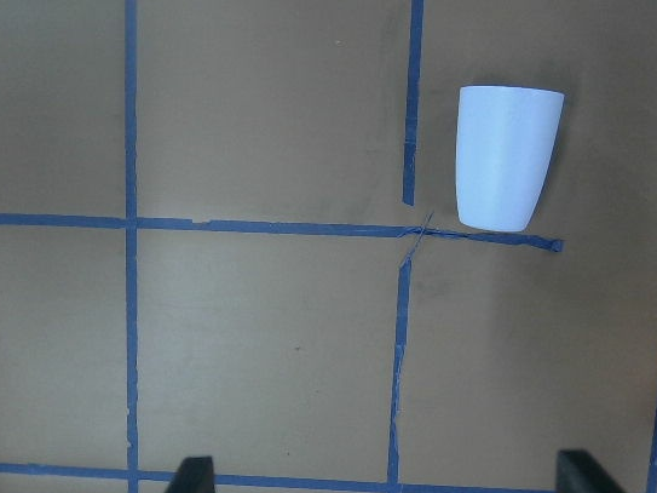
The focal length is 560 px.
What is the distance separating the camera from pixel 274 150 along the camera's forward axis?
0.490 meters

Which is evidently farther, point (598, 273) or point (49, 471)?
point (49, 471)

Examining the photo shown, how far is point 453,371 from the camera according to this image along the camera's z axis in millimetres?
498

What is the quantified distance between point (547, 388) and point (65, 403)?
1.445ft

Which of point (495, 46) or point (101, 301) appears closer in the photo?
point (495, 46)

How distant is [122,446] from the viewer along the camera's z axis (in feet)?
1.712

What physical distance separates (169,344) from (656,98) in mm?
472

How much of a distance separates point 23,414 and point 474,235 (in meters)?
0.446

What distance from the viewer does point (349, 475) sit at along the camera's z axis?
0.512 meters

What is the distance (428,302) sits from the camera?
495mm

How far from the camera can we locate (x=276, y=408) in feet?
1.675

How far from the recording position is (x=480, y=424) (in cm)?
50.1

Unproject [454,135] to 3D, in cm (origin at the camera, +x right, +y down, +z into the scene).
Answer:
(10.8, -9.5, 48.3)

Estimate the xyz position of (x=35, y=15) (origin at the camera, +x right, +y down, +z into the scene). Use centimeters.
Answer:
(-25.1, -19.8, 49.1)

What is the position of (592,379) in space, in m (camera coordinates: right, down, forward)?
(0.235, 0.118, 0.492)

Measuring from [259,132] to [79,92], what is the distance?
0.527ft

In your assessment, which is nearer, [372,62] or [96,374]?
[372,62]

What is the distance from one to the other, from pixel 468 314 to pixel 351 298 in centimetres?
10.5

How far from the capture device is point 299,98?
1.592 feet

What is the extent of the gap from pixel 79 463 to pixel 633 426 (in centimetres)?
51.1

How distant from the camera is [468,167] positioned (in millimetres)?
435
